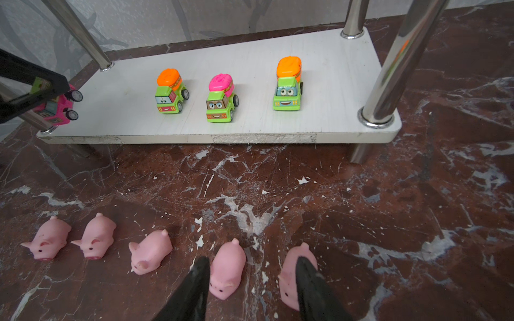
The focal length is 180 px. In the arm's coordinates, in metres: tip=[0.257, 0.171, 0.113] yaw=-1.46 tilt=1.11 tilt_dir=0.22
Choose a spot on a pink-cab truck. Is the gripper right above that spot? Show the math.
Pink-cab truck: pixel (56, 110)
Where the gripper would land: (272, 282)
Gap right in the picture ~ -0.217 m
Gap up in the picture ~ 0.152 m
Picture right, in the arm's axes = (cos(yaw), sin(yaw)) = (cos(-1.46), sin(-1.46)) = (0.111, -0.994)
Picture up, in the arm's axes = (-sin(yaw), cos(yaw)) = (0.994, 0.111)
Move = gap right * picture right + gap up * picture up = -0.217 * (0.111, -0.994) + 0.152 * (0.994, 0.111) = (0.127, 0.233) m
New position = tip + move = (0.257, 0.171) + (0.127, 0.233) = (0.384, 0.404) m
Distance to move = sqrt(0.127**2 + 0.233**2) = 0.265 m
Lined up (within 0.02 m)? 0.265 >= 0.02, so no
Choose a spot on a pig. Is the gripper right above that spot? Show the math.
Pig: pixel (97, 240)
Where the gripper would land: (272, 282)
Gap right in the picture ~ -0.200 m
Gap up in the picture ~ 0.043 m
Picture right, in the arm's axes = (cos(yaw), sin(yaw)) = (cos(-1.46), sin(-1.46)) = (0.111, -0.994)
Picture up, in the arm's axes = (-sin(yaw), cos(yaw)) = (0.994, 0.111)
Move = gap right * picture right + gap up * picture up = -0.200 * (0.111, -0.994) + 0.043 * (0.994, 0.111) = (0.021, 0.204) m
New position = tip + move = (0.257, 0.171) + (0.021, 0.204) = (0.278, 0.375) m
Distance to move = sqrt(0.021**2 + 0.204**2) = 0.205 m
Lined up (within 0.02 m)? 0.205 >= 0.02, so no
